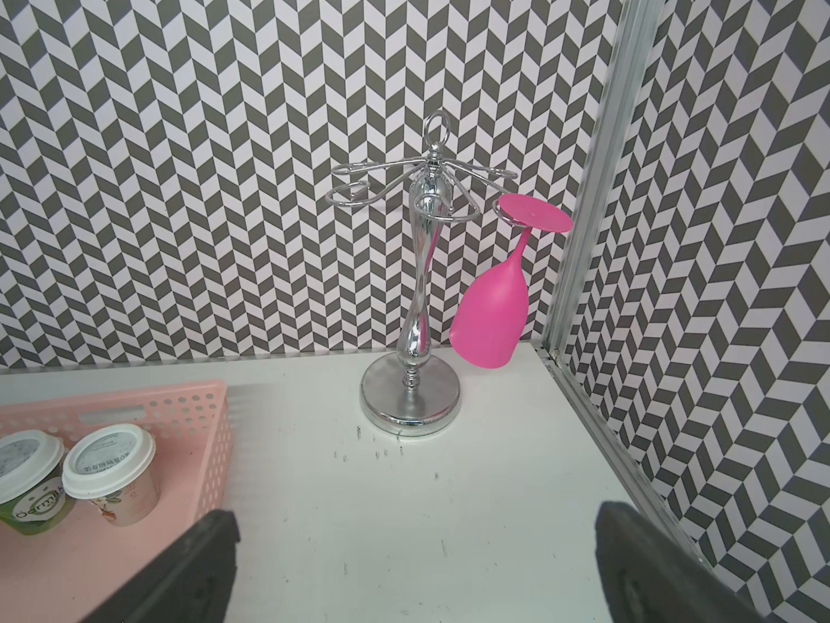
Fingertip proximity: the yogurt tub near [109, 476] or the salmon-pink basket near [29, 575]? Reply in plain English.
The yogurt tub is the closer one.
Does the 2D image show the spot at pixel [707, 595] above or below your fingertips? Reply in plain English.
In the 2D image, the spot at pixel [707, 595] is below the fingertips.
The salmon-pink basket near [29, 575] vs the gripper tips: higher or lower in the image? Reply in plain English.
In the image, the salmon-pink basket near [29, 575] appears lower than the gripper tips.
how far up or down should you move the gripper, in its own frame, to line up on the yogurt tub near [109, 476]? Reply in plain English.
Shift 19.4 cm down.
